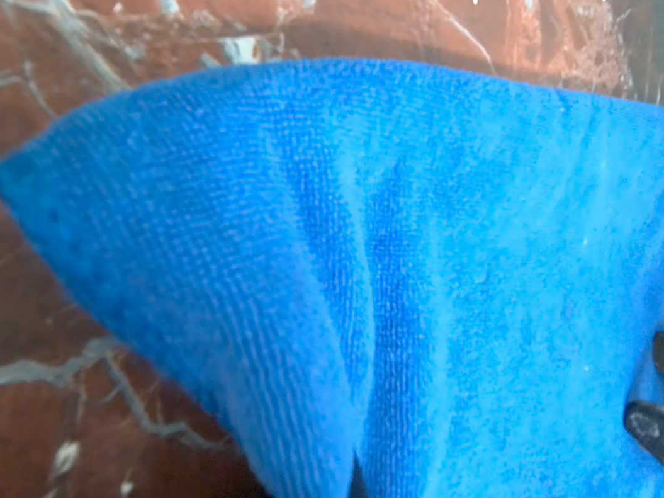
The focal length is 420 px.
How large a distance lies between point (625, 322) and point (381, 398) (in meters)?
0.128

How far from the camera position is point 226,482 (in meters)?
0.096

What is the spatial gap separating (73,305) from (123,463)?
3.0 cm

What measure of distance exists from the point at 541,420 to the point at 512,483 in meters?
0.022

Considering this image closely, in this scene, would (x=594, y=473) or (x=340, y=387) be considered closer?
(x=340, y=387)

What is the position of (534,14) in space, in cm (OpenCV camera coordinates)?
(6.9, -7.5, 14.1)

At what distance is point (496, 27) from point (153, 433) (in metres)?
0.140

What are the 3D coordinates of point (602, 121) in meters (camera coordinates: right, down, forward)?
(0.097, -0.043, 0.152)

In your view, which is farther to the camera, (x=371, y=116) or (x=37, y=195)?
(x=371, y=116)

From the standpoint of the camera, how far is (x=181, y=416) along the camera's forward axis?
0.290 feet

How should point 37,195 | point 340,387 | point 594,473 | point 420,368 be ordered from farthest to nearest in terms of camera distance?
point 594,473, point 420,368, point 340,387, point 37,195

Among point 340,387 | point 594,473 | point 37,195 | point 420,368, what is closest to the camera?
point 37,195

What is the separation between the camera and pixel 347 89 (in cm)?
9.3

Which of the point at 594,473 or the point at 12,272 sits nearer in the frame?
the point at 12,272

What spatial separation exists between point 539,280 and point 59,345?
0.439 ft

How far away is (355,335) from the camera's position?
0.099 metres

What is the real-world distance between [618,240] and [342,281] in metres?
0.132

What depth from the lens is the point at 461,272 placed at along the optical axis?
0.120m

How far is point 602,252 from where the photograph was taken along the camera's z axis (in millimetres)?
163

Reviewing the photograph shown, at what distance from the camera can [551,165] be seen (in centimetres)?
13.7

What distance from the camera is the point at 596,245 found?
0.160 m

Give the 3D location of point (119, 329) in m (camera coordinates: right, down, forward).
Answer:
(-0.039, 0.014, 0.079)

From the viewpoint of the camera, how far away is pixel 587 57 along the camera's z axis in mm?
161
